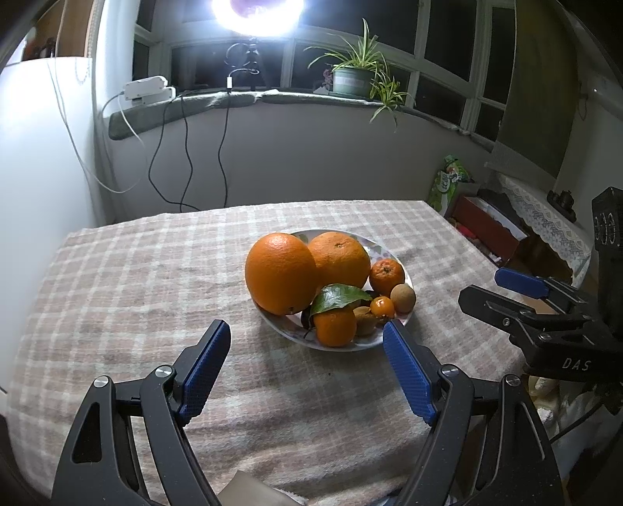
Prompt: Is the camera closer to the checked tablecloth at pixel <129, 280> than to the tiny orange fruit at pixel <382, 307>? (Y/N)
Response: N

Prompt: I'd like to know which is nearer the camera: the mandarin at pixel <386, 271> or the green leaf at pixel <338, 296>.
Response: The green leaf, it seems.

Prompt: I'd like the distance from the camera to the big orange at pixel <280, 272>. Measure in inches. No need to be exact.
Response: Depth: 7 in.

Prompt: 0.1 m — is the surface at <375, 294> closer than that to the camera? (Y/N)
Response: N

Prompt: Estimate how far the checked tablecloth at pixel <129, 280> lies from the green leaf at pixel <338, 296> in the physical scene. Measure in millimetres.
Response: Roughly 269 mm.

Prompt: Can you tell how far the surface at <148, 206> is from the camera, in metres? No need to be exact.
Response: About 0.58 m.

